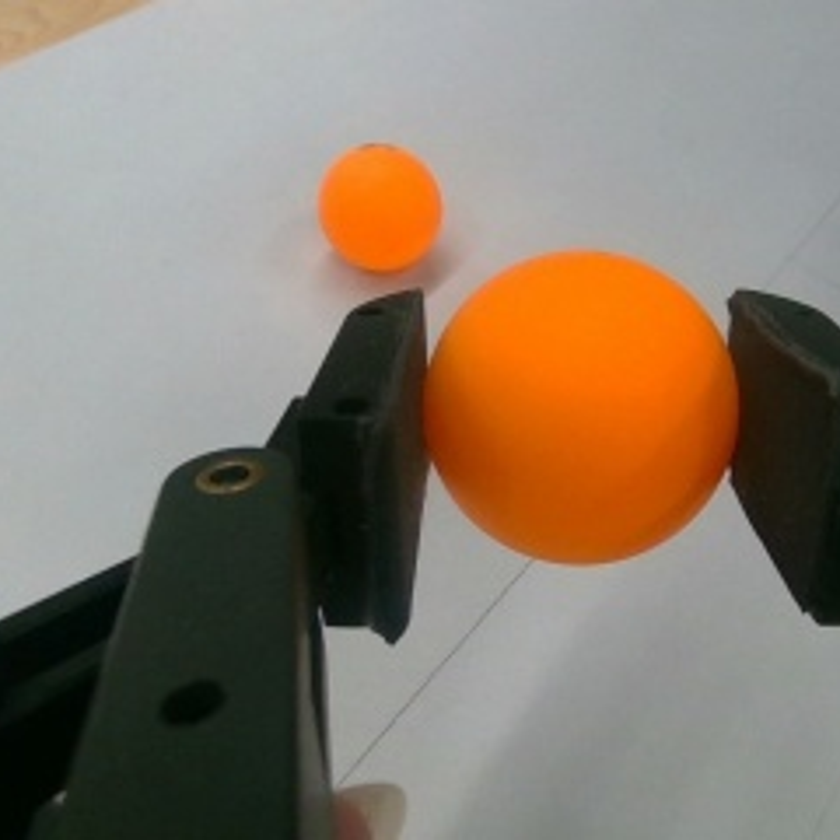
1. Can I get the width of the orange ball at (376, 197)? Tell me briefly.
3.7 cm, roughly.
